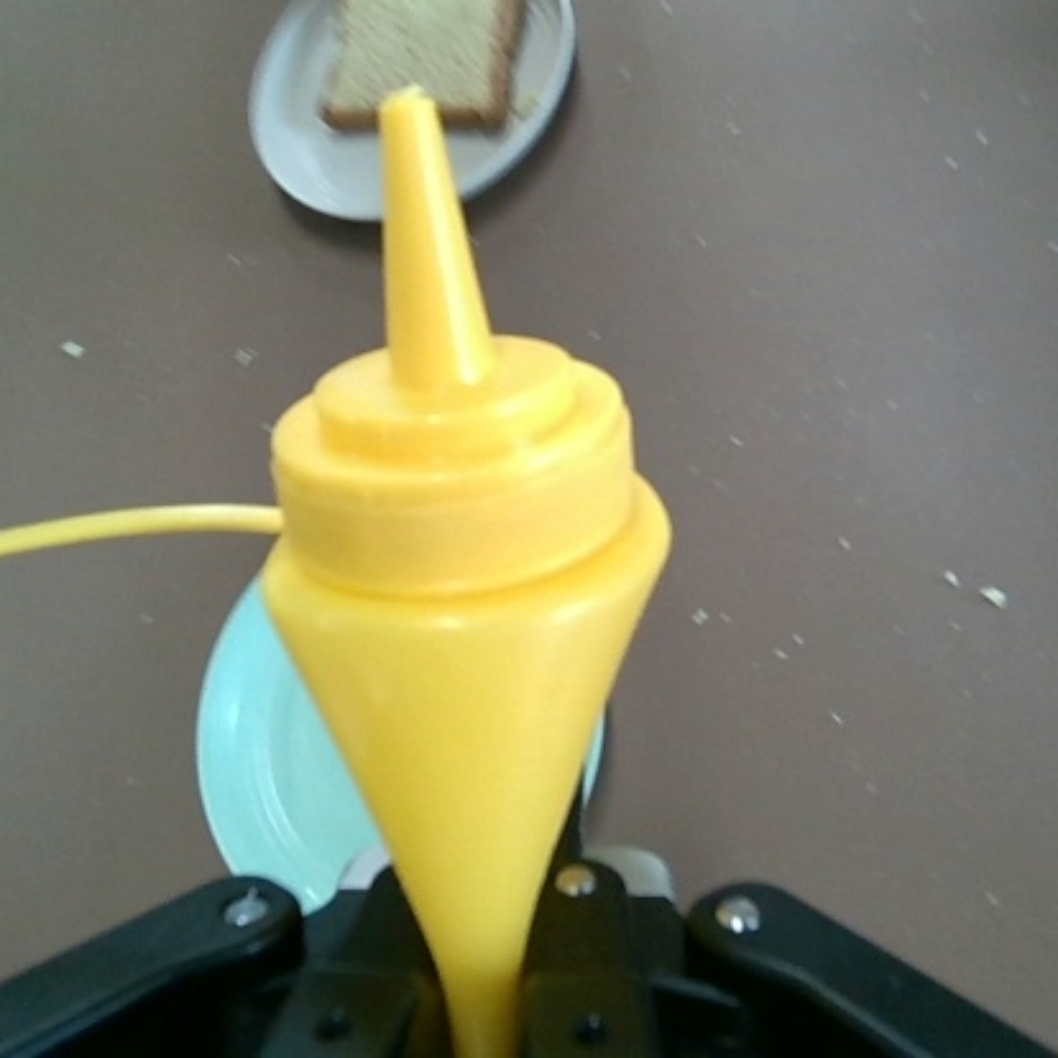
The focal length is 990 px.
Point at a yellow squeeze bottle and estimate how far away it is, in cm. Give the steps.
Pixel: (471, 548)
Edge pixels: (285, 528), (633, 632)
Span in the image = √((633 - 285)² + (632 - 528)²) = 363 px
Real span ≈ 3.9 cm
Depth = focal length × real span / span in the image = 990 × 3.9 / 363 = 10.6 cm
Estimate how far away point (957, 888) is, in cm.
37.2
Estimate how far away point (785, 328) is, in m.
0.47
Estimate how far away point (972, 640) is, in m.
0.40
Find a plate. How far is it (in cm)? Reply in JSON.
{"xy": [323, 164], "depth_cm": 58.2}
